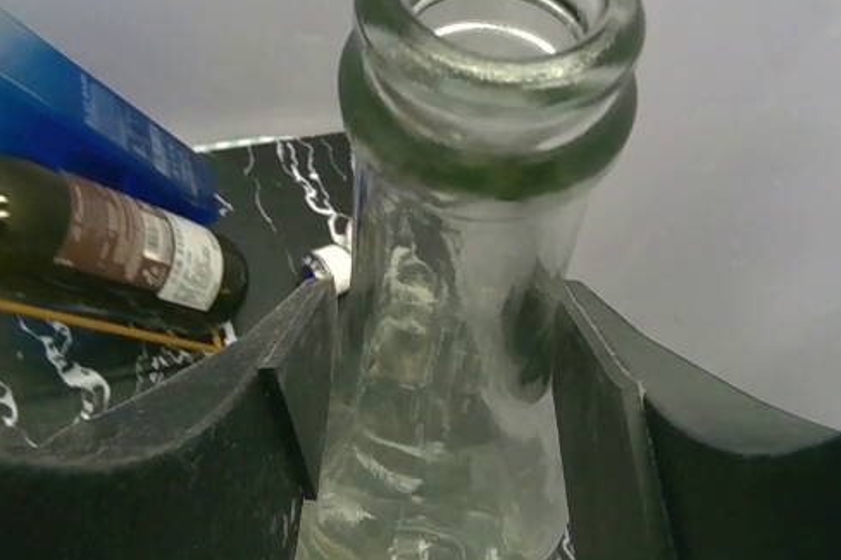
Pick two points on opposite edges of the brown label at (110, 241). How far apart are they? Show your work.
True size ≈ 4.9 cm
Opposite edges: (101, 276), (124, 195)
Apparent size = √((124 − 101)² + (276 − 195)²) = 84 px
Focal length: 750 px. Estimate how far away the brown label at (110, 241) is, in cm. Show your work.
Depth = focal length × true size / apparent size = 750 × 4.9 / 84 = 43.8 cm
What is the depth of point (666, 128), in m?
0.485
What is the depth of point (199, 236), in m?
0.489
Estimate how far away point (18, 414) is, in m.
0.475
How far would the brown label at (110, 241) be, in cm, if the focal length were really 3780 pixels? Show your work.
Depth = focal length × true size / apparent size = 3780 × 4.9 / 84 = 220.5 cm
